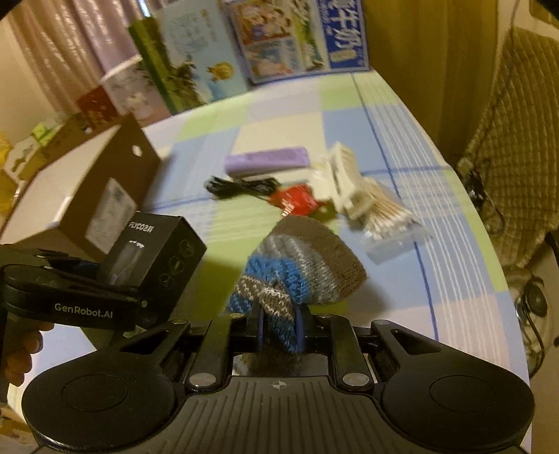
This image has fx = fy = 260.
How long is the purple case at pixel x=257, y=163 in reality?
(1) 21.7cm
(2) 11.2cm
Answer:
2
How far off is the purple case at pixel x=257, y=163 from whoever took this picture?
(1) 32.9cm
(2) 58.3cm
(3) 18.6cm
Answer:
1
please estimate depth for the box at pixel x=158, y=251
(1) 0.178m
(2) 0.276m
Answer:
1
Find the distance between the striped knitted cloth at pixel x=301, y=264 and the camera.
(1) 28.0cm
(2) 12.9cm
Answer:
2
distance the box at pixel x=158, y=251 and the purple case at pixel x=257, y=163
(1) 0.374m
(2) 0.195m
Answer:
2
